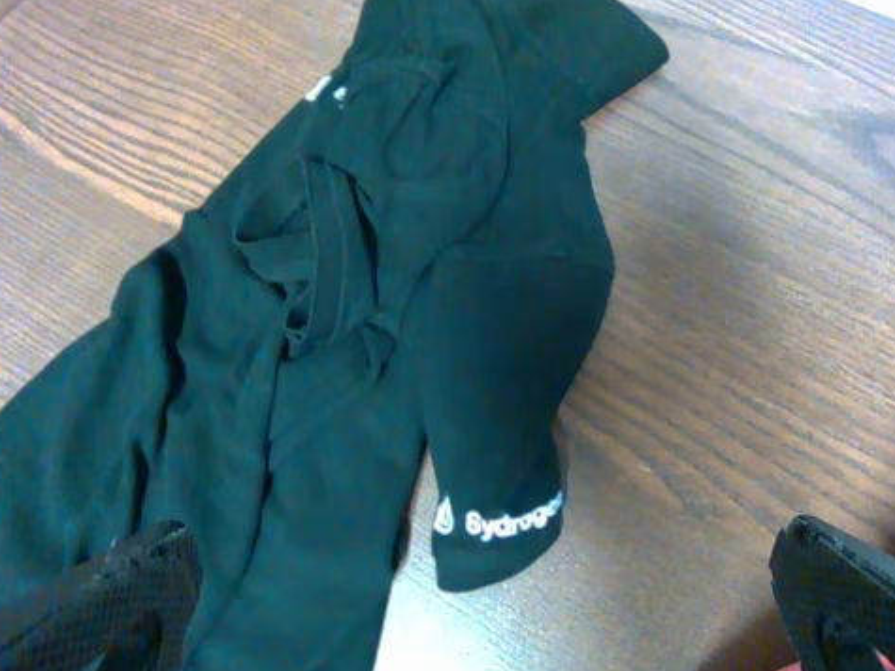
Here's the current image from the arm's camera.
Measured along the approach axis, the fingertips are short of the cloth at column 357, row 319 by 20.0 cm.
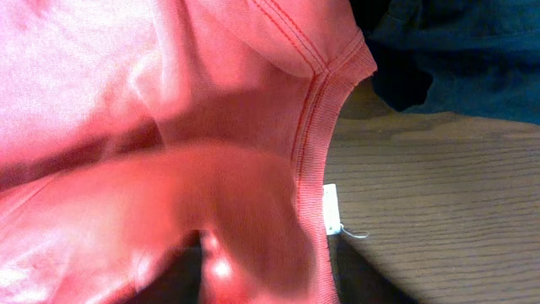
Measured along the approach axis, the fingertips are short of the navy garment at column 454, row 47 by 8.1 cm.
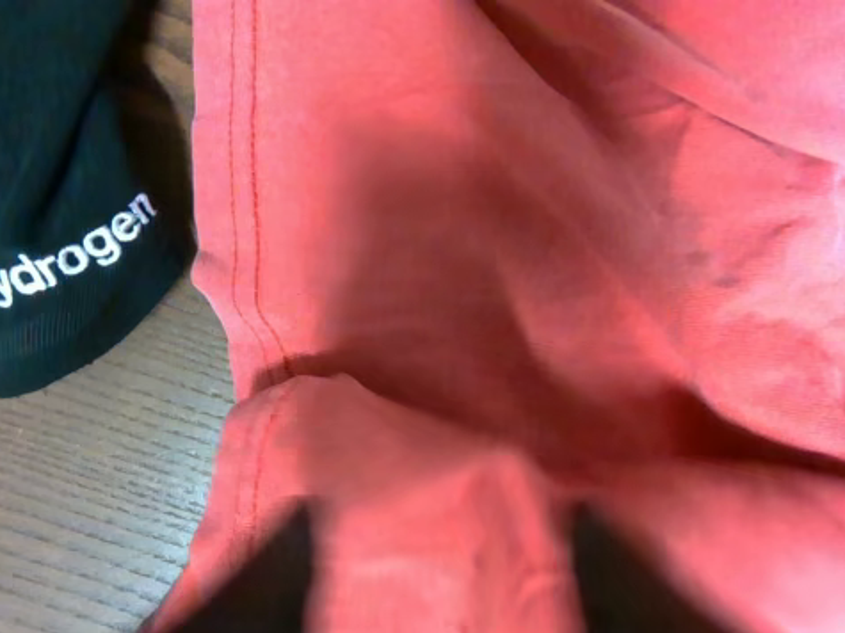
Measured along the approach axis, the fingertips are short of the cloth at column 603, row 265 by 8.8 cm.
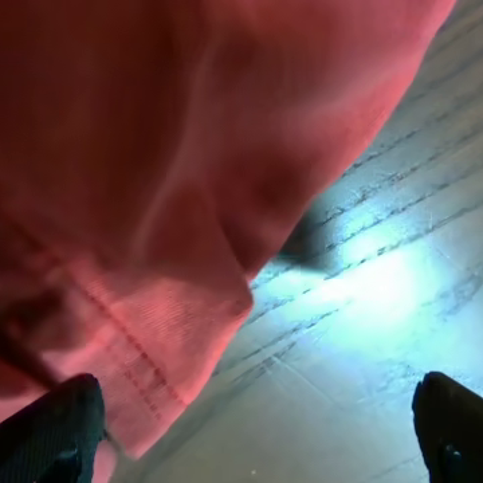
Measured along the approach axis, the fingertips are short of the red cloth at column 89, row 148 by 1.6 cm.
